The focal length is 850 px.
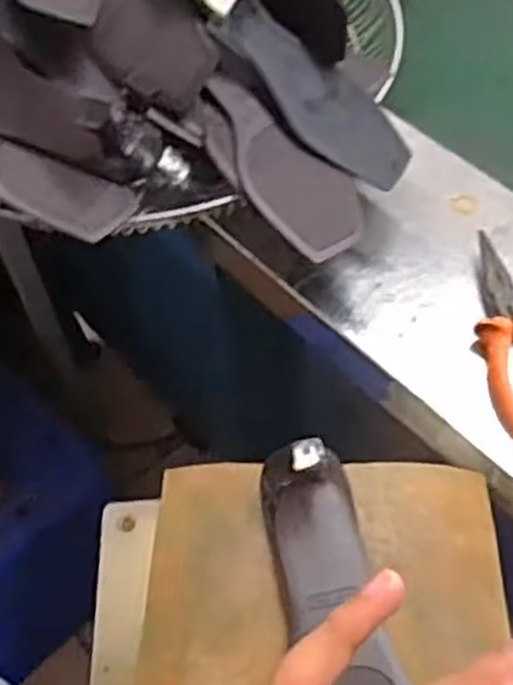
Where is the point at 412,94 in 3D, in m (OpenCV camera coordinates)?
(0.147, -0.234, 0.780)

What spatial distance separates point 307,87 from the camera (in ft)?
1.978

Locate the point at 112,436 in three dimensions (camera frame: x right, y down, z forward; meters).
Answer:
(-0.215, 0.141, 1.304)

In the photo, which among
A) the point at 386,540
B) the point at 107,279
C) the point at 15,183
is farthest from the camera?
the point at 107,279

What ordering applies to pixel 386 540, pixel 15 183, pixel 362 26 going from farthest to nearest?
pixel 362 26, pixel 15 183, pixel 386 540

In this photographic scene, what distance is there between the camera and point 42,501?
44.34 inches

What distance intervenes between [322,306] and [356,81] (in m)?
0.171

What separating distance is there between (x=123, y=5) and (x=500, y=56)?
0.404 metres

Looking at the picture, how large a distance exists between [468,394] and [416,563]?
143mm

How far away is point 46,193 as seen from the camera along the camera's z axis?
21.56 inches

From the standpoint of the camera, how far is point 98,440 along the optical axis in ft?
4.209

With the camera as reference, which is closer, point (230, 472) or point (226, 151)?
point (230, 472)

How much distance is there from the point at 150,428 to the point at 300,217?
82.8cm

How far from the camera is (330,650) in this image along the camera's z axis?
234mm

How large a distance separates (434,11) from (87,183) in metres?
0.491

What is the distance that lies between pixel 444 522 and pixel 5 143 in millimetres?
364

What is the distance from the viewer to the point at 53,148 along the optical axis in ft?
1.810

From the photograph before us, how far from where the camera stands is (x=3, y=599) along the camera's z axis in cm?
106.9

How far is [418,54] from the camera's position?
0.816 meters

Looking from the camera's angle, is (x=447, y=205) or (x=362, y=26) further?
(x=362, y=26)

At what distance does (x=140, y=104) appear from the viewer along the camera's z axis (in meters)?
0.577

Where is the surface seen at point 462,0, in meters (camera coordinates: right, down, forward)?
(0.218, -0.362, 0.866)

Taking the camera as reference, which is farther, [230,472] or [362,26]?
[362,26]
